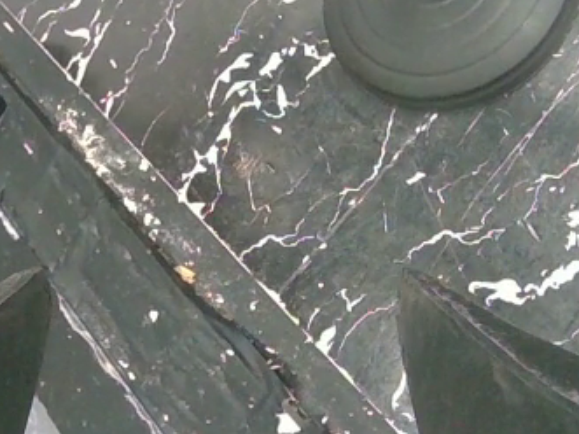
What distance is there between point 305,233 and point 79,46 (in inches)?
7.86

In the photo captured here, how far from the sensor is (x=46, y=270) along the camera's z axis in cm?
41.7

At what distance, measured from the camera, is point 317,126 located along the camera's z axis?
1.132 feet

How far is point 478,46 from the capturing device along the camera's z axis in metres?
0.296

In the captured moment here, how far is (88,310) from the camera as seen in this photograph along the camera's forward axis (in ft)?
1.310

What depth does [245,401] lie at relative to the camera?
1.152 ft

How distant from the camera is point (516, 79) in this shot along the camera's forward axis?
29.8 centimetres

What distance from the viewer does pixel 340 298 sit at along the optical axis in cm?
33.1

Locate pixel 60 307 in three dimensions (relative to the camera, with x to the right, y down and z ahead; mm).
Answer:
(-138, 54, 403)

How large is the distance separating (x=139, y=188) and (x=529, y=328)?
22.2 centimetres

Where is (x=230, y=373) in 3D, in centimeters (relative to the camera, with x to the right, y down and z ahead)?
(-3.1, 8.1, 35.7)

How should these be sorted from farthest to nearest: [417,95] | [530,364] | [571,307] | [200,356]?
1. [200,356]
2. [417,95]
3. [571,307]
4. [530,364]

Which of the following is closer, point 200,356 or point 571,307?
point 571,307

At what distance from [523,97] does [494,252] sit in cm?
6.8

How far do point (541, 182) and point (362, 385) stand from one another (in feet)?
0.391

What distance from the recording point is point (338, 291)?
33.2 centimetres

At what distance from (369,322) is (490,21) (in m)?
0.143

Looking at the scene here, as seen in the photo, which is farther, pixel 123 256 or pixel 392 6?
pixel 123 256

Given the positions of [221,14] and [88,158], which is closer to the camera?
[221,14]

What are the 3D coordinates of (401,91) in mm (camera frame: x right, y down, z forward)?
(50, -56, 313)

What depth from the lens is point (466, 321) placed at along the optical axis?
114 millimetres

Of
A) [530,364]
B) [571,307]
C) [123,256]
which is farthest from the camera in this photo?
[123,256]

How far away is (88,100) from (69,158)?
3.9 centimetres
